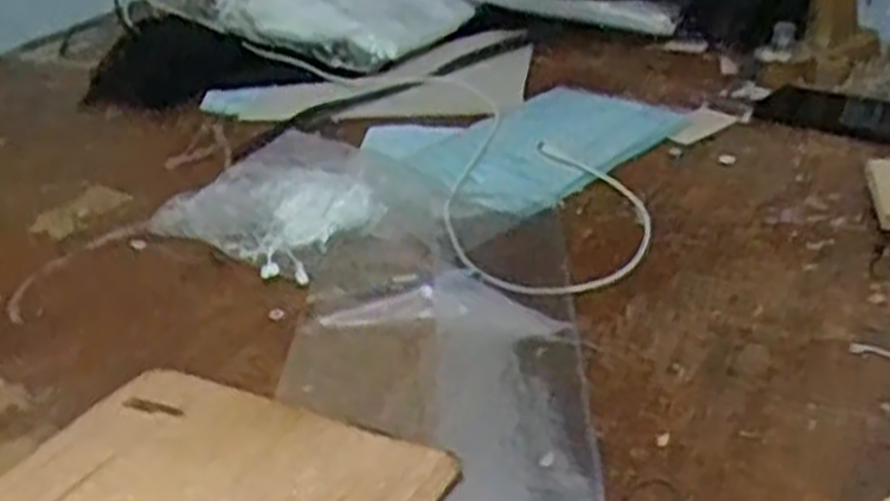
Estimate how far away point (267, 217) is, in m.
0.88
